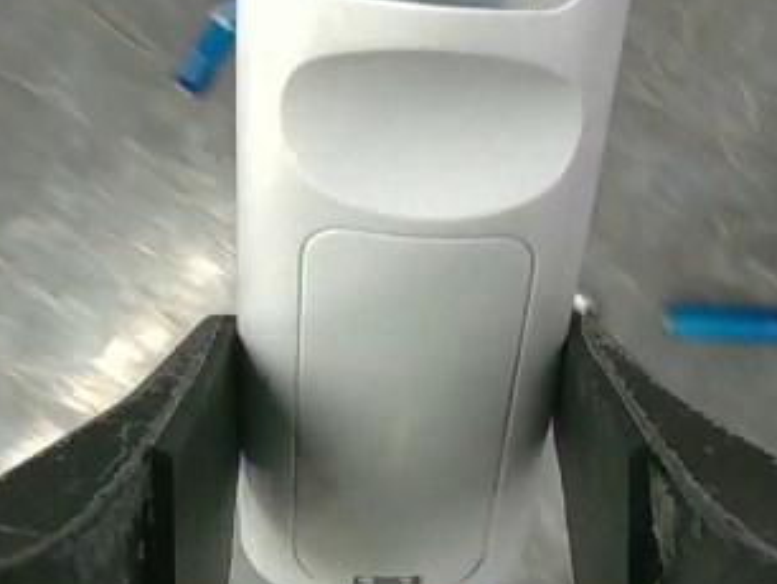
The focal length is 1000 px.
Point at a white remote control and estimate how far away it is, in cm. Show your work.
Pixel: (420, 90)
Opposite edges: (239, 106), (610, 106)
Size in pixels = 610 - 239 = 371 px
Actual size: about 4.2 cm
Depth = focal length * actual size / size in pixels = 1000 * 4.2 / 371 = 11.3 cm
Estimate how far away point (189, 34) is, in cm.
35.7
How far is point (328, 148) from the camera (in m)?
0.11
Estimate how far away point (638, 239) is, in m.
0.34
